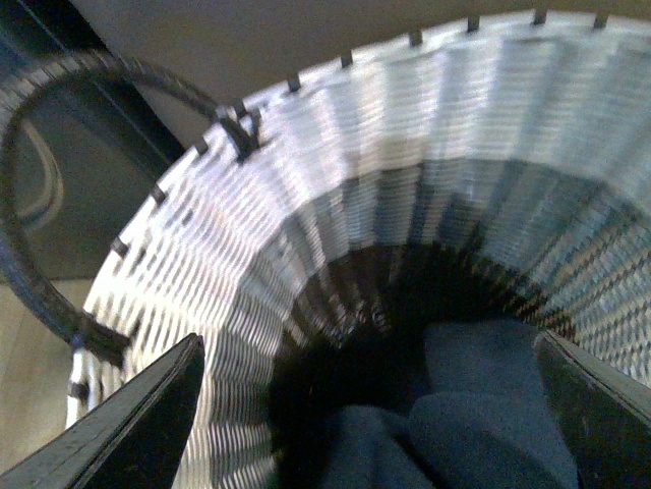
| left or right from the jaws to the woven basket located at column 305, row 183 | Left |
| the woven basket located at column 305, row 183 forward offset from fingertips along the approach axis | 23.2 centimeters |
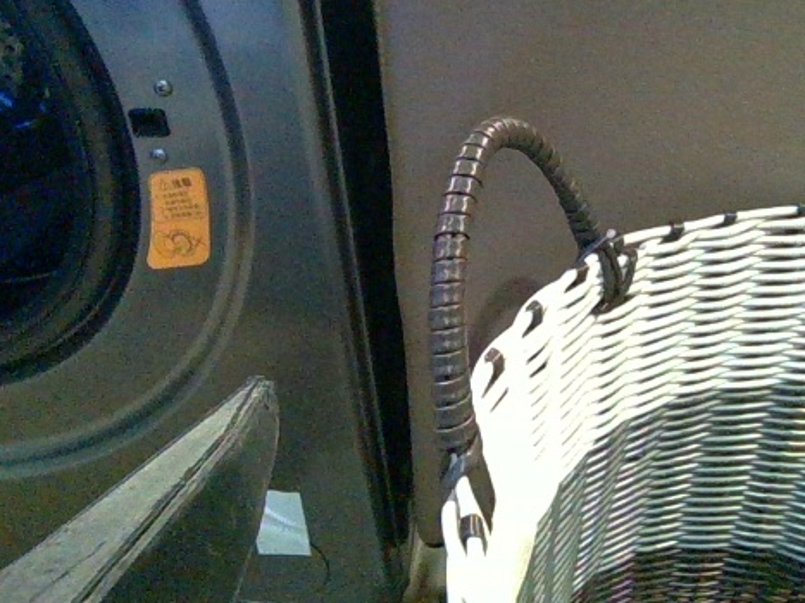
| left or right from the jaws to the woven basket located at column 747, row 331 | Right |
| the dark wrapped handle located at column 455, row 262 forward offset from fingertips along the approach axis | 9.5 centimeters |
